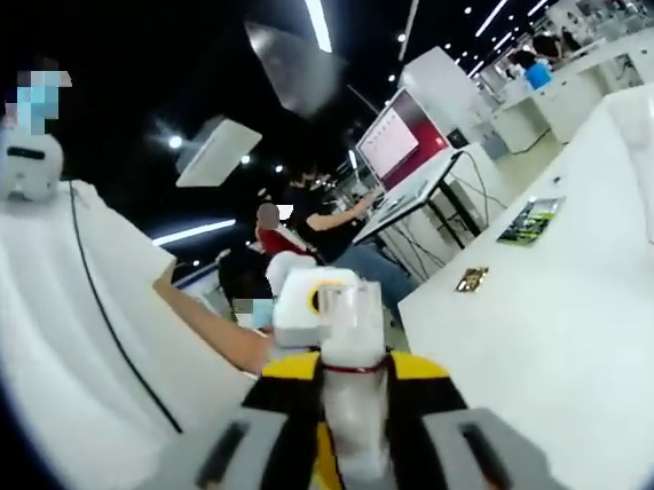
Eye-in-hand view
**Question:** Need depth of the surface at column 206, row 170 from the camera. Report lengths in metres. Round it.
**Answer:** Somewhere near 2.5 m.

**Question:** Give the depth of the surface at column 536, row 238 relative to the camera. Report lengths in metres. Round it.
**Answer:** I'd estimate 0.3 m.

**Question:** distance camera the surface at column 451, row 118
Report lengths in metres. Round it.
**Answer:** 3.7 m or so.

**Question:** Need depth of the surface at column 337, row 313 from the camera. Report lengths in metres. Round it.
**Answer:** About 0.1 m.

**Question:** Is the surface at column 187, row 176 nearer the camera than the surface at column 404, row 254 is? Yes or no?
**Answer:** no

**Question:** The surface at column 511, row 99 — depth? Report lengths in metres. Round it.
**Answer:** The surface at column 511, row 99 sits about 2.2 m away.

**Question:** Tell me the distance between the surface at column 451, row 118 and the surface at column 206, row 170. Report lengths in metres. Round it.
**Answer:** I'd say 4.3 m.

